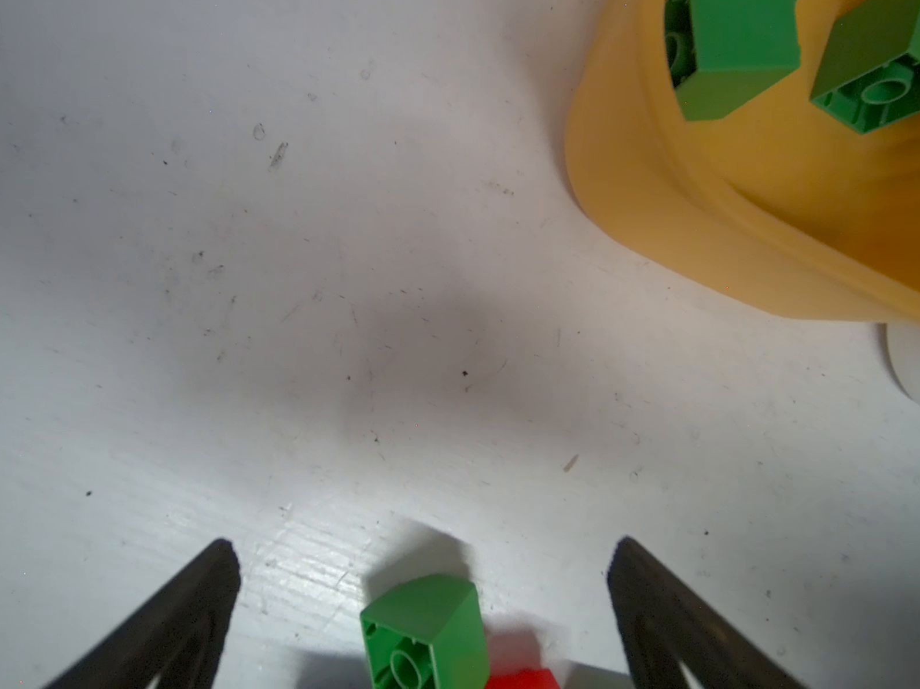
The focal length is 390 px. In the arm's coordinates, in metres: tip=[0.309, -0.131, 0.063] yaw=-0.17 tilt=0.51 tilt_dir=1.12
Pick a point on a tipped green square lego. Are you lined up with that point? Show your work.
Tipped green square lego: at (423, 632)
Spot straight below the gripper: (394, 480)
Offset right in the picture ≈ 0.007 m
Offset up in the picture ≈ -0.035 m
Picture right, in the arm's axes = (cos(yaw), sin(yaw)) = (cos(-0.17), sin(-0.17)) = (0.986, -0.169)
Picture up, in the arm's axes = (-sin(yaw), cos(yaw)) = (0.169, 0.986)
Move = offset right × picture right + offset up × picture up = 0.007 × (0.986, -0.169) + (-0.035) × (0.169, 0.986) = (0.001, -0.036) m
Target = tip + move = (0.309, -0.131) + (0.001, -0.036) = (0.310, -0.167) m
Distance to move = √(0.001² + (-0.036)²) = 0.036 m
Lined up (within 0.02 m)? 0.036 ≥ 0.02, so no
